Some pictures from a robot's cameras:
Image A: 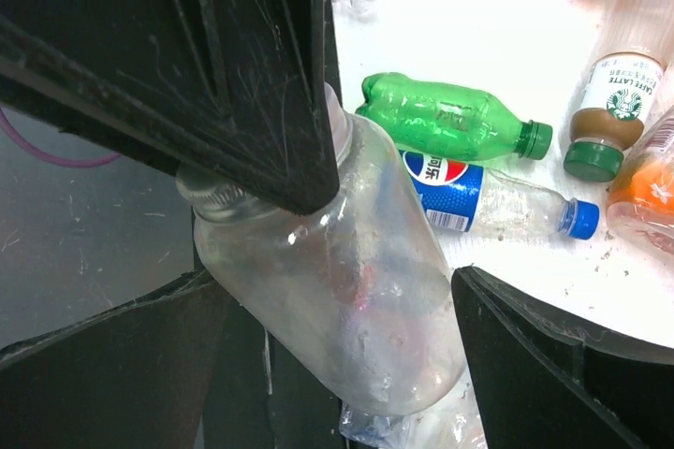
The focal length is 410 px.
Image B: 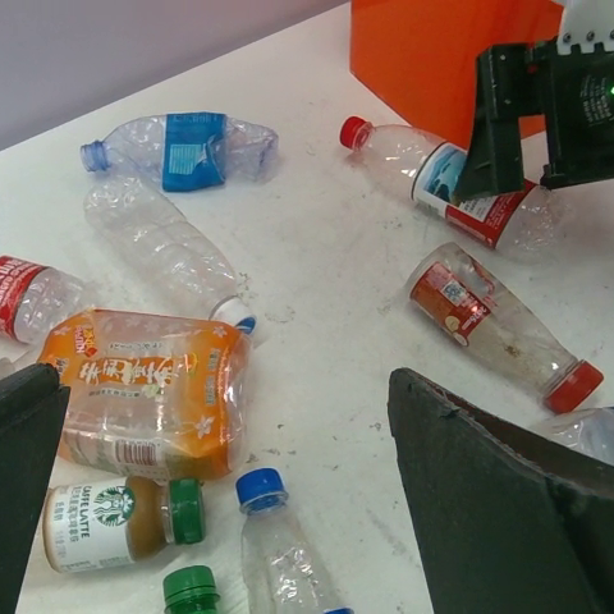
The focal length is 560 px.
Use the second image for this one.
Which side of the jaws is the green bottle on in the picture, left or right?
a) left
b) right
a
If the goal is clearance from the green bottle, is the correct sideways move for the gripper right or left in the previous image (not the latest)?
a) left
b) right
a
